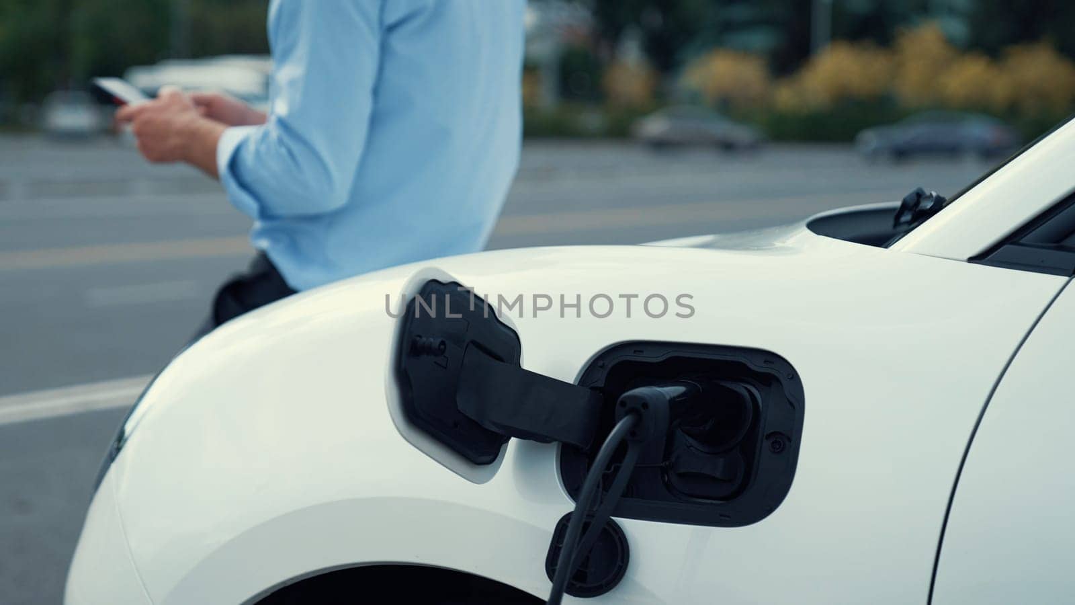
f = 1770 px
Give an estimate of the distance between the charging port @ (702, 433) and the black charging cable @ (630, 429). Roughly is fine. Reply in plain English. roughly 0.1 meters
please estimate depth for the charging port
Roughly is fine. Reply in plain English. It's about 1.4 meters away.
Check whether the width of the charging port is under 0.12 meters. True or false? False
distance from camera to the black charging cable @ (630, 429)? Roughly is fine. Reply in plain English. The depth is 1.3 meters.
